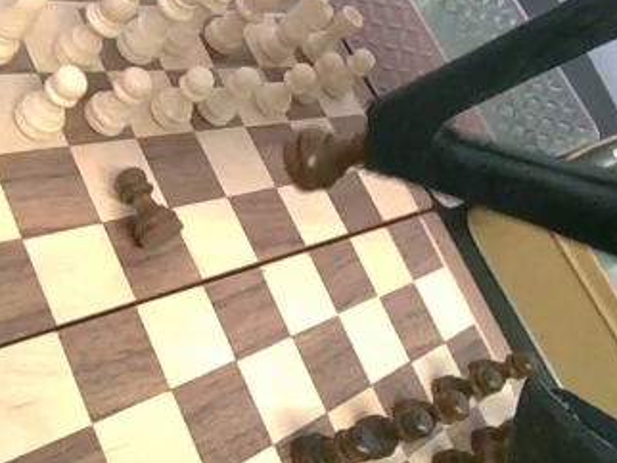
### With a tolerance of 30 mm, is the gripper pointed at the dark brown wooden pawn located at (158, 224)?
nope

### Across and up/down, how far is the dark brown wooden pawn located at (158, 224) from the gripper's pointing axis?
It's 2.1 cm left and 5.5 cm down.

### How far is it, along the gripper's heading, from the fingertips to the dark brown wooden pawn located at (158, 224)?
14.7 cm more.

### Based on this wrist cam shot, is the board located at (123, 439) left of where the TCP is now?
yep

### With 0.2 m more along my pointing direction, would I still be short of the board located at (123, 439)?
nope

